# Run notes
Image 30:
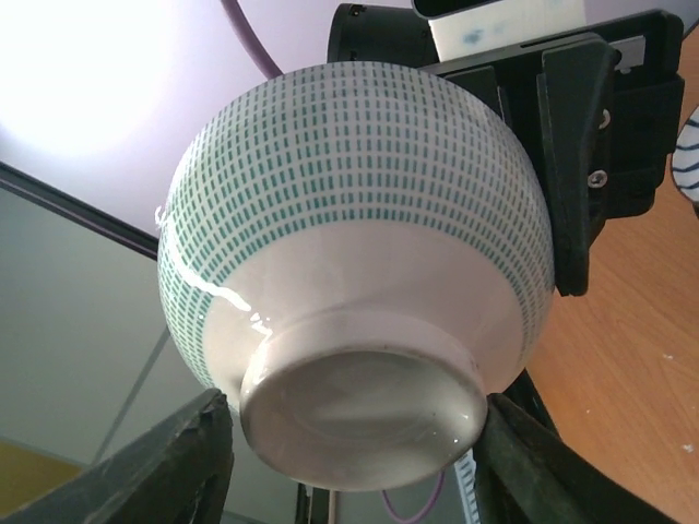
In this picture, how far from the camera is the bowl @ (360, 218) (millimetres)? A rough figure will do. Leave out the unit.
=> 80
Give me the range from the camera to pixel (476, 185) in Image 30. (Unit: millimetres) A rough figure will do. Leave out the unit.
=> 86
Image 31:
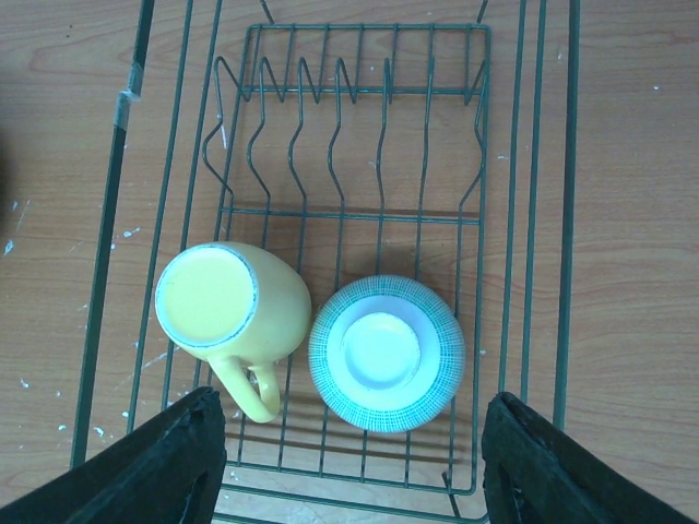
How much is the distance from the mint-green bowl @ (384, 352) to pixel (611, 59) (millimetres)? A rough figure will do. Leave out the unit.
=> 302
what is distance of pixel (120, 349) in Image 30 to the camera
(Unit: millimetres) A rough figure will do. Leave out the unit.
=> 1033
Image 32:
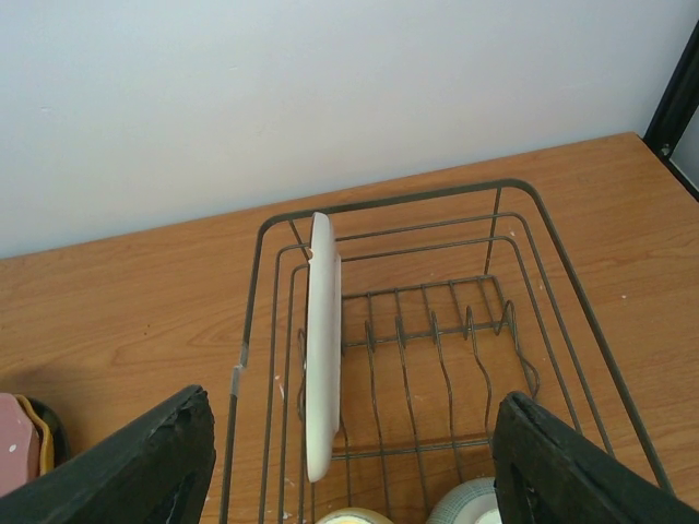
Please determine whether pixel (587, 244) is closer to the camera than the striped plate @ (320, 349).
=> Nope.
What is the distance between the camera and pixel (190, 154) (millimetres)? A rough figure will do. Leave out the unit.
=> 526
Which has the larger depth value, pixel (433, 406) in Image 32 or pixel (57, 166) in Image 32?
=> pixel (57, 166) in Image 32
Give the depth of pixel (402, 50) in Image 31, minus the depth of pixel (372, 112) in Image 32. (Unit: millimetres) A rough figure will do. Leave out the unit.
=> -148
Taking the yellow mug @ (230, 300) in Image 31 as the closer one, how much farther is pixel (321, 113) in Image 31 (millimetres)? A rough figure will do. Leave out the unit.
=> 137
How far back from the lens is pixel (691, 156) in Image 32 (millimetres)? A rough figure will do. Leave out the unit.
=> 548
